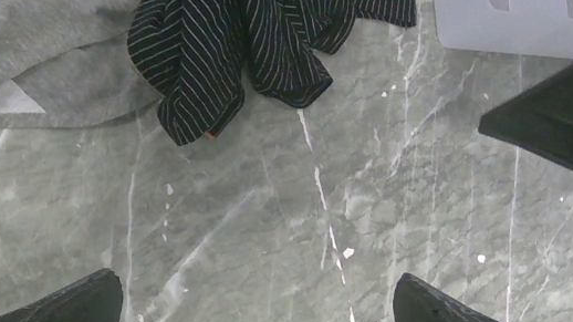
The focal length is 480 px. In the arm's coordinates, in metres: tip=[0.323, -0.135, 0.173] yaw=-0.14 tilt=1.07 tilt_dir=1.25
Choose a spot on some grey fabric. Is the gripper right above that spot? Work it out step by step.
Grey fabric: at (16, 18)
Spot straight below the gripper: (186, 288)
Error right in the image ≈ -0.106 m
Error up in the image ≈ 0.150 m
Image right, in the arm's axes = (cos(yaw), sin(yaw)) = (cos(-0.14), sin(-0.14)) = (0.990, -0.140)
Image up, in the arm's axes = (-sin(yaw), cos(yaw)) = (0.140, 0.990)
Move = error right × image right + error up × image up = -0.106 × (0.990, -0.140) + 0.150 × (0.140, 0.990) = (-0.084, 0.163) m
Target = tip + move = (0.323, -0.135) + (-0.084, 0.163) = (0.239, 0.028) m
Length of the move = √((-0.084)² + 0.163²) = 0.183 m
Lined up (within 0.02 m)? 0.183 ≥ 0.02, so no
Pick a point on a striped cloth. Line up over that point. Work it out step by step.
Striped cloth: at (235, 10)
Spot straight below the gripper: (186, 288)
Error right in the image ≈ 0.012 m
Error up in the image ≈ 0.150 m
Image right, in the arm's axes = (cos(yaw), sin(yaw)) = (cos(-0.14), sin(-0.14)) = (0.990, -0.140)
Image up, in the arm's axes = (-sin(yaw), cos(yaw)) = (0.140, 0.990)
Move = error right × image right + error up × image up = 0.012 × (0.990, -0.140) + 0.150 × (0.140, 0.990) = (0.033, 0.147) m
Target = tip + move = (0.323, -0.135) + (0.033, 0.147) = (0.356, 0.012) m
Length of the move = √(0.033² + 0.147²) = 0.151 m
Already lined up (within 0.02 m)? 0.151 ≥ 0.02, so no
